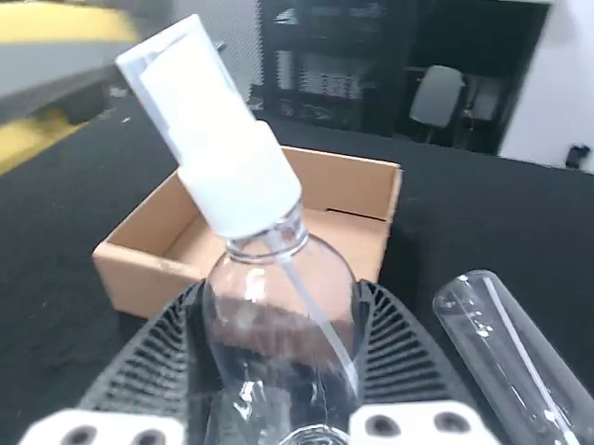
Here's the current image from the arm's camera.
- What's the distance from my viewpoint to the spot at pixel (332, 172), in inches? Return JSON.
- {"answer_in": 12.7}
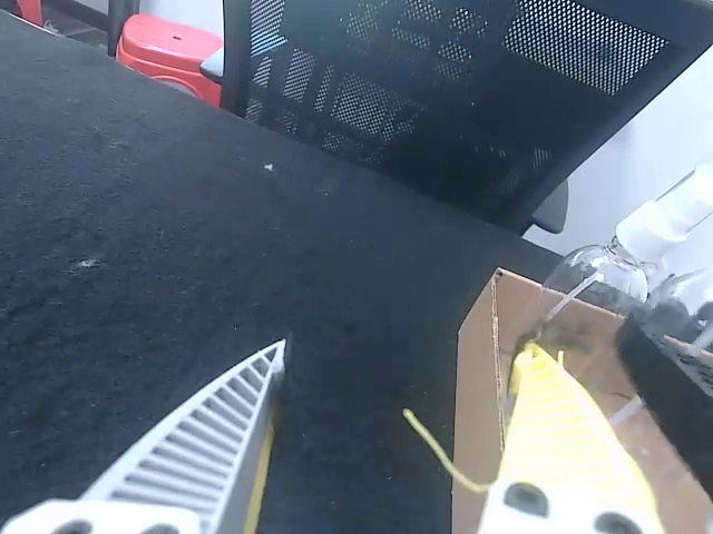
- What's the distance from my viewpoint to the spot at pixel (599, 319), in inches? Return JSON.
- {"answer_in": 7.9}
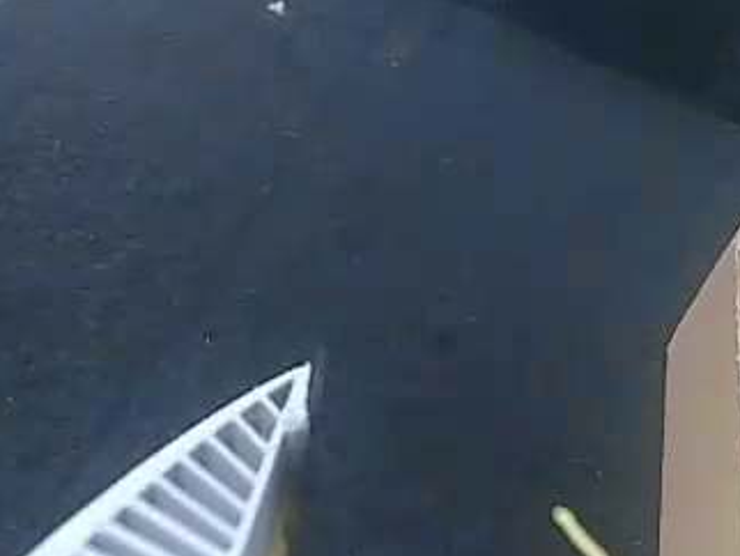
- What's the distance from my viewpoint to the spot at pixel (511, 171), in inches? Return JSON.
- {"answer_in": 13.3}
